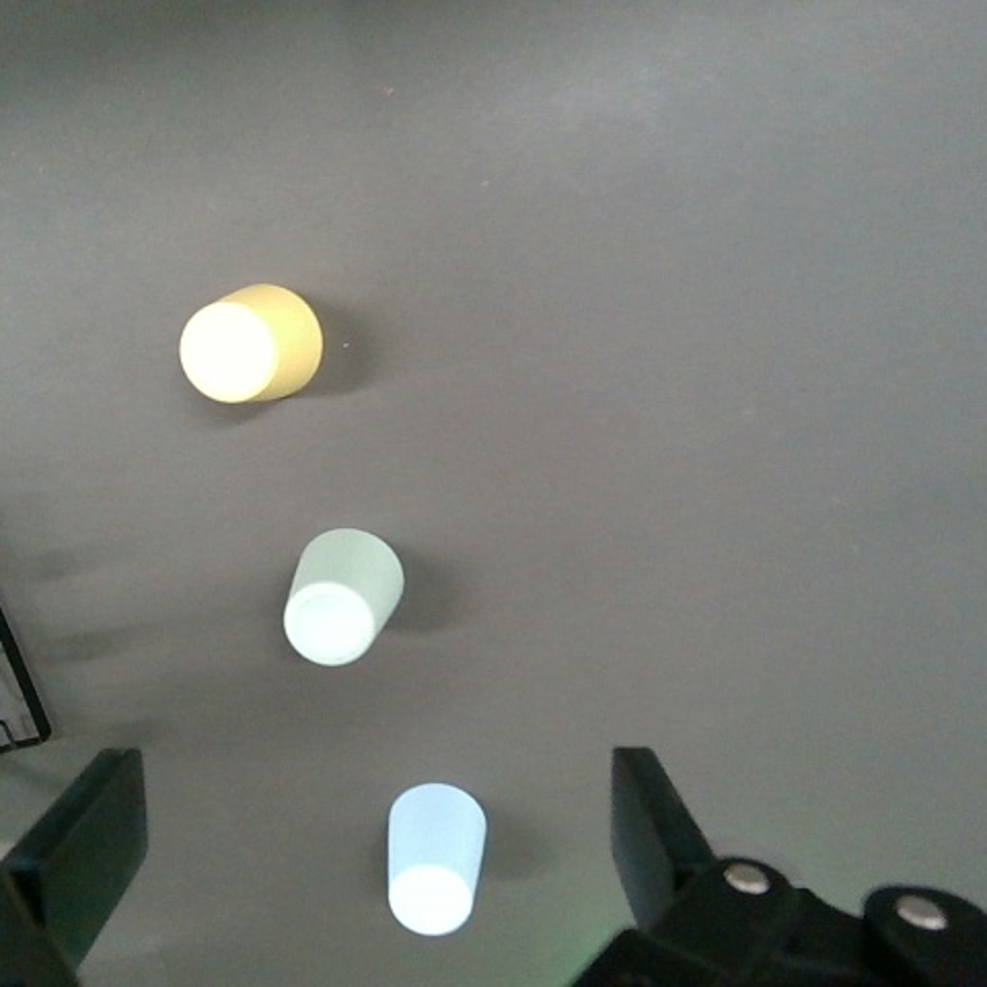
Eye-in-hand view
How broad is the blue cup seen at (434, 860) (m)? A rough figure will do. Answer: That'd be about 0.07 m.
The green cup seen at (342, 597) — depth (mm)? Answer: The green cup seen at (342, 597) sits about 485 mm away.
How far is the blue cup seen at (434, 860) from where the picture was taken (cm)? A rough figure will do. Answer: Around 54 cm.
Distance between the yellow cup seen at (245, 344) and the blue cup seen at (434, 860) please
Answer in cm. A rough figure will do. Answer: Looks like 36 cm.
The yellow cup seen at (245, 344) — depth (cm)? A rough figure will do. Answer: 45 cm from the camera.
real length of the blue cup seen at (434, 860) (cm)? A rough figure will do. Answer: My estimate is 11 cm.
